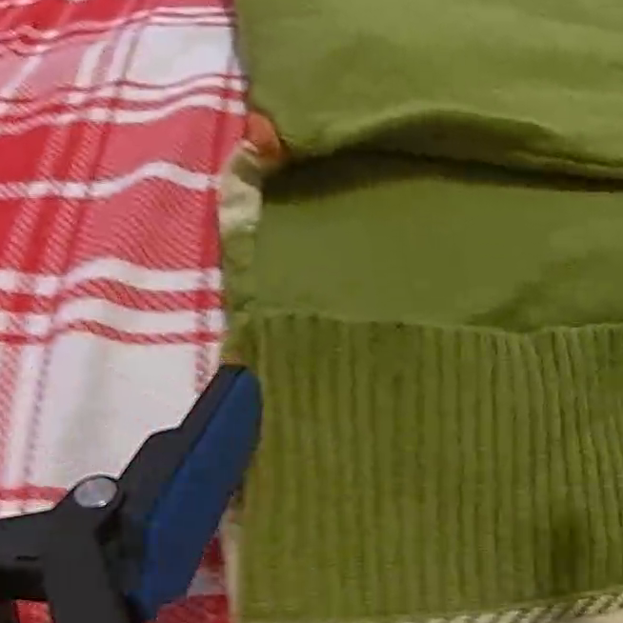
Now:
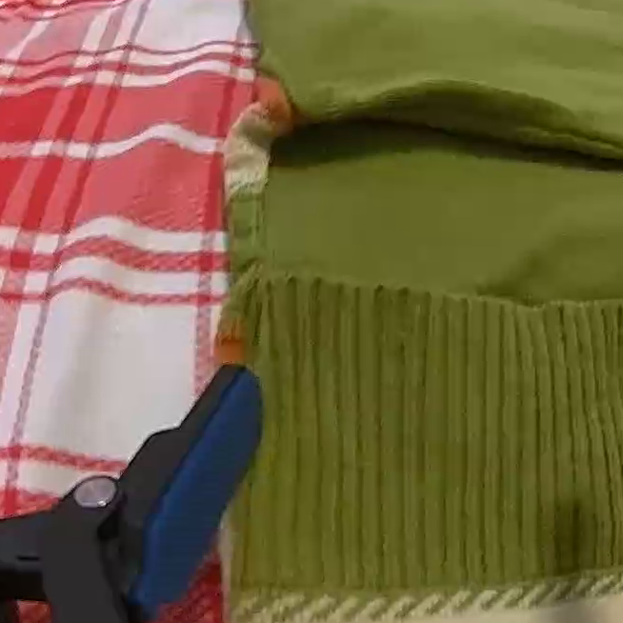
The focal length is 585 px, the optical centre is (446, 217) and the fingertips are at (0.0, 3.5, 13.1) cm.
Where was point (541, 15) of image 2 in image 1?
[532, 35]
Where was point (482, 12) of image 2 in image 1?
[472, 35]
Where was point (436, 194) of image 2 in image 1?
[429, 224]
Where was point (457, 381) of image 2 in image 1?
[451, 410]
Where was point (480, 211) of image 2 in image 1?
[473, 239]
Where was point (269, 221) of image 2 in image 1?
[263, 259]
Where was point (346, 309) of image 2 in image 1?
[342, 344]
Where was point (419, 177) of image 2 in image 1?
[412, 207]
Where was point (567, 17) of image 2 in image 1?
[558, 35]
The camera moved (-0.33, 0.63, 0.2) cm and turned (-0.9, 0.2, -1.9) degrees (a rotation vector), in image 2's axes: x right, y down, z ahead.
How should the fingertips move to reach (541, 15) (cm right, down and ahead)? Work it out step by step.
Match in image 1: (532, 35)
Lens distortion: too large to triangulate
Depth by eye ≈ 26.6 cm
Right of the camera ≈ 4.6 cm
Down from the camera ≈ -9.7 cm
Offset = (right, down, depth) - fingertips = (4.6, -9.7, 26.6) - (0.0, 3.5, 13.1) = (4.6, -13.2, 13.5) cm
Between the fingers? no
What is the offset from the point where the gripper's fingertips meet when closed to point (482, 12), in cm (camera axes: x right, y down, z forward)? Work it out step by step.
Match in image 1: (472, 35)
Lens distortion: too large to triangulate
Depth by eye ≈ 24.8 cm
Right of the camera ≈ 1.6 cm
Down from the camera ≈ -9.1 cm
Offset = (right, down, depth) - fingertips = (1.6, -9.1, 24.8) - (0.0, 3.5, 13.1) = (1.6, -12.6, 11.7) cm
Between the fingers? no
